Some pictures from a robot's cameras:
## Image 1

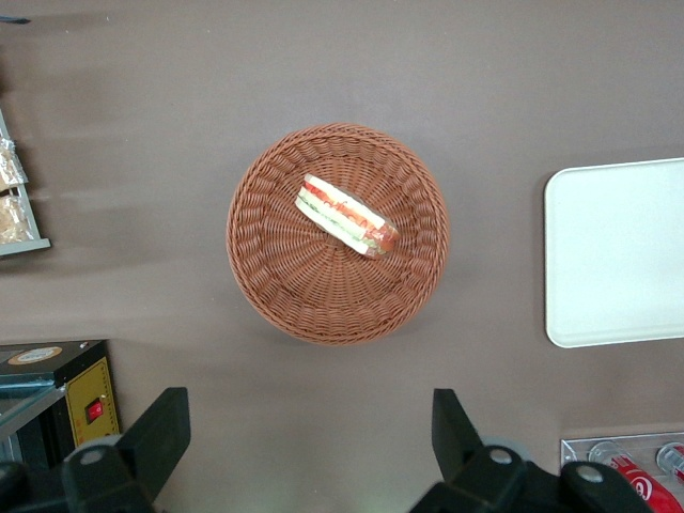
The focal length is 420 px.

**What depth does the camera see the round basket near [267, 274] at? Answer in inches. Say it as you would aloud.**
twenty-three inches

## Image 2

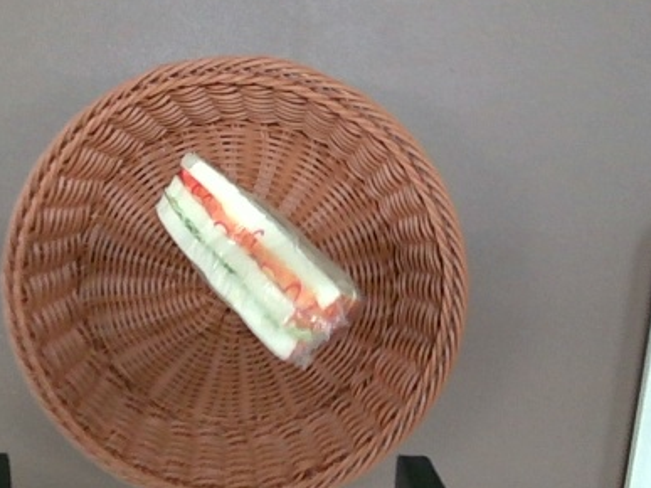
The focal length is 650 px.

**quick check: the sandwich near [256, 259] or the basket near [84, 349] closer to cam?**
the sandwich

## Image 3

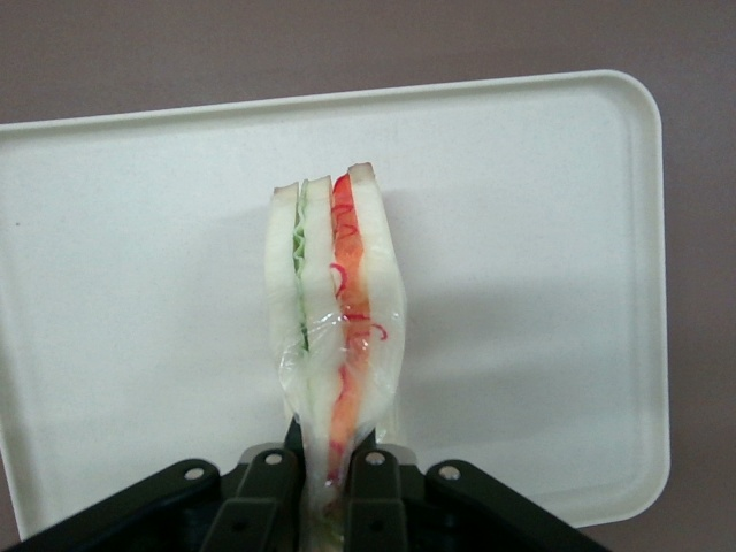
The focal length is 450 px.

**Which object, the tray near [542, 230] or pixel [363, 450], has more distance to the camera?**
the tray near [542, 230]

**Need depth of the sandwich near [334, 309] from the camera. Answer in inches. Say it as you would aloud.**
six inches

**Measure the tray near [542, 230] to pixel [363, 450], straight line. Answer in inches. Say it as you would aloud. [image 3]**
seven inches

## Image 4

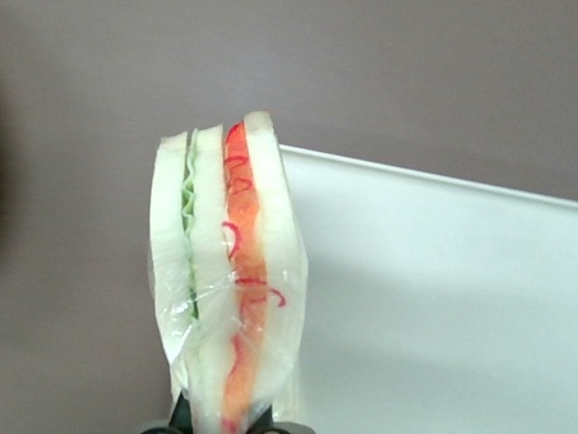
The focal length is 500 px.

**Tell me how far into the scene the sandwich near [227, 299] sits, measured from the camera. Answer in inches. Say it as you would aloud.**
five inches

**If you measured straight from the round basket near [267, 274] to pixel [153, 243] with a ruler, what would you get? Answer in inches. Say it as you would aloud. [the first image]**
seven inches

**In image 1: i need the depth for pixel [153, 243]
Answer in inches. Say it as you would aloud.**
twenty-four inches

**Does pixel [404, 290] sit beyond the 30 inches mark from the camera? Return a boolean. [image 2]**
false

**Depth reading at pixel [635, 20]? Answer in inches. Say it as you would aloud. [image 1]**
twenty-two inches

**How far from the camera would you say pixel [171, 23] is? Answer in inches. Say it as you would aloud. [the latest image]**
thirteen inches

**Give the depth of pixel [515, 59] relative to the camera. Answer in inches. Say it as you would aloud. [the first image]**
twenty-two inches

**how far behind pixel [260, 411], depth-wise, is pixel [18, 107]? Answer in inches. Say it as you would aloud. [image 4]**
eight inches

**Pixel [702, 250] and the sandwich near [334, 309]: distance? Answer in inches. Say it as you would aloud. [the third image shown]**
ten inches

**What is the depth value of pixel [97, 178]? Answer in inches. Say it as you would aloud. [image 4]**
fourteen inches

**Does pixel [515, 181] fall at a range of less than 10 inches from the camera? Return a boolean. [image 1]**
false

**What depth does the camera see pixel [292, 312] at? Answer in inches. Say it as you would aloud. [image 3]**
six inches

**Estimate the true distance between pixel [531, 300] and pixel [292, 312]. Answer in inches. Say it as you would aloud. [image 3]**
seven inches

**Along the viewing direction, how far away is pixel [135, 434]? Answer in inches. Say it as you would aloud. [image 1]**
five inches

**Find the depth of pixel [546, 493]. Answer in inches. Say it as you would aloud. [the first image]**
four inches

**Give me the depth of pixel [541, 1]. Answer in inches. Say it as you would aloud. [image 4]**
thirteen inches

